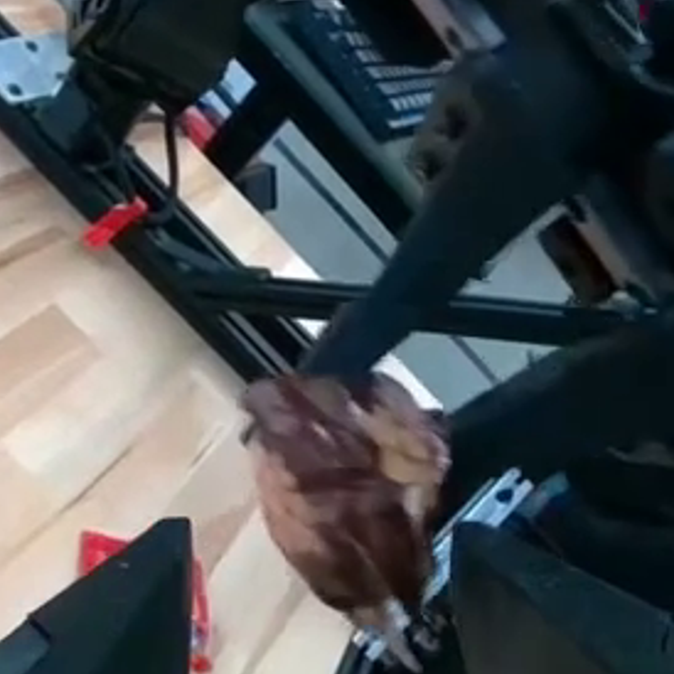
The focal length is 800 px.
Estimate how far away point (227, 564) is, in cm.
46.5
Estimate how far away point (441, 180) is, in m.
0.139
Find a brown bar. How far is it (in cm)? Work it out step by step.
Location: (345, 488)
Edge pixels: (346, 380), (346, 613)
Size in pixels = 613 − 380 = 233 px
Physical size ≈ 3.5 cm
Depth = focal length × physical size / size in pixels = 800 × 3.5 / 233 = 12.0 cm
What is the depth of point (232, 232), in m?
0.646
